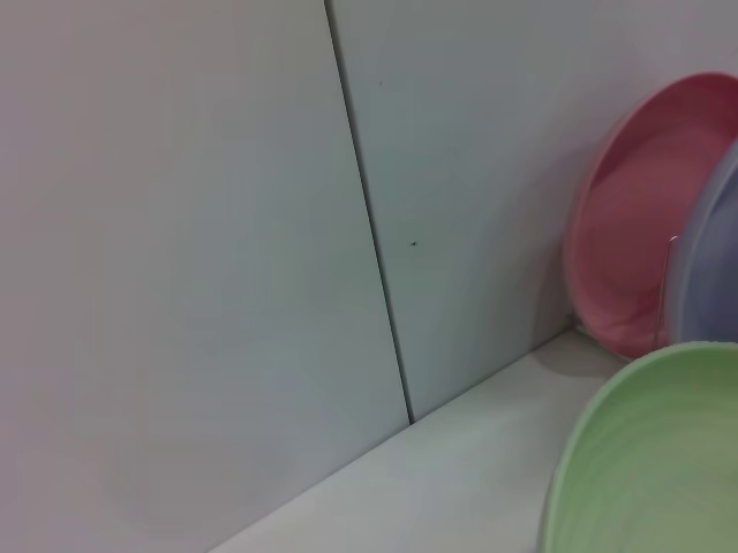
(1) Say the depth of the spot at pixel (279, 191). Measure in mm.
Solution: 375 millimetres.
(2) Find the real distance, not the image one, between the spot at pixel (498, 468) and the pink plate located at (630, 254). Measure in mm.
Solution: 186 millimetres.
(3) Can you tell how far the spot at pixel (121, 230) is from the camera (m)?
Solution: 0.337 metres.
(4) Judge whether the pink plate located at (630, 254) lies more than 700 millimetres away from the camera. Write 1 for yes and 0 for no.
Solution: 0
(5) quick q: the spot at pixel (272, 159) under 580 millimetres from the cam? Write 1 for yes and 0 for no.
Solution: 1
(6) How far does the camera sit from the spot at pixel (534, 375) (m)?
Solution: 0.523 metres.
